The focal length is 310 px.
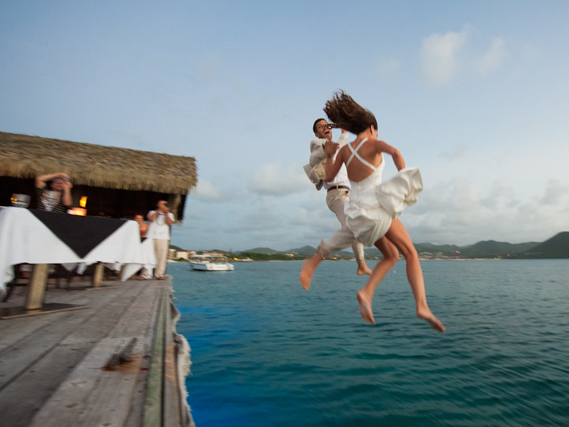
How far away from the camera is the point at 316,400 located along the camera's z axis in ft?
15.7

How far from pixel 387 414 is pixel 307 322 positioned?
24.0ft

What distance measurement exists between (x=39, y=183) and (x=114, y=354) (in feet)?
9.41

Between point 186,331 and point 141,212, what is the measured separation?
4234 mm

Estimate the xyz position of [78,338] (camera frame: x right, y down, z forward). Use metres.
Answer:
(-1.65, 1.00, 2.49)

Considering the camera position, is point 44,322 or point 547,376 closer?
point 44,322

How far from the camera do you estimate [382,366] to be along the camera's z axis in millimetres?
6478

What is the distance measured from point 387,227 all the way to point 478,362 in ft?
25.0

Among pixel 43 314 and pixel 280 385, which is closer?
pixel 43 314

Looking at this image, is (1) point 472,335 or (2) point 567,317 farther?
(2) point 567,317

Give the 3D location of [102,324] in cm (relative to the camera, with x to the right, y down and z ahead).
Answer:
(-179, 109, 305)

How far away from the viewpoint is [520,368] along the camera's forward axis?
665cm

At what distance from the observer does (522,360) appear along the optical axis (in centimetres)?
730

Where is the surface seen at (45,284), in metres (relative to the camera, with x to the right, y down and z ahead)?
(-2.92, 0.87, 3.79)

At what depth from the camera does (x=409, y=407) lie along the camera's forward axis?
467 cm

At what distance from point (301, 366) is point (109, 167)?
6736 millimetres

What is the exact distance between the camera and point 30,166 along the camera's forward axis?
7364 mm

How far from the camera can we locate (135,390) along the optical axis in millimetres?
1543

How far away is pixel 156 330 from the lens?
280cm

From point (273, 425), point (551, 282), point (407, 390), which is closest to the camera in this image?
point (273, 425)

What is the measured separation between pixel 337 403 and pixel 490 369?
4.03 m

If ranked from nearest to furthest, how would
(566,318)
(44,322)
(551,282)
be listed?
(44,322), (566,318), (551,282)

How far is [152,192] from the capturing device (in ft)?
33.9
